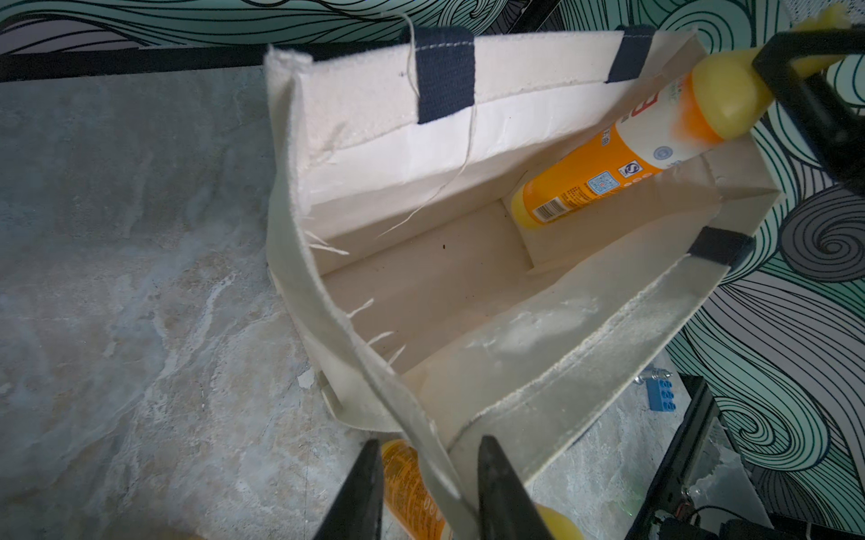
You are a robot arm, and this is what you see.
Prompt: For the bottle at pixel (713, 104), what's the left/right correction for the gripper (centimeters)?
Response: 18.2 centimeters to the right.

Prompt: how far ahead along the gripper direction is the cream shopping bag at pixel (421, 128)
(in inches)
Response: Approximately 3.6 inches.

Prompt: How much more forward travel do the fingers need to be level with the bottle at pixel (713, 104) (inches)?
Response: Approximately 6.1 inches.

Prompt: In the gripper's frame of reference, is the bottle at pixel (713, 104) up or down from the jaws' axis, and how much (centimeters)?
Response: 9.3 centimeters up.

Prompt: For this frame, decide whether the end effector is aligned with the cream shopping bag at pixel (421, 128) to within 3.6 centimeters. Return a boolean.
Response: False

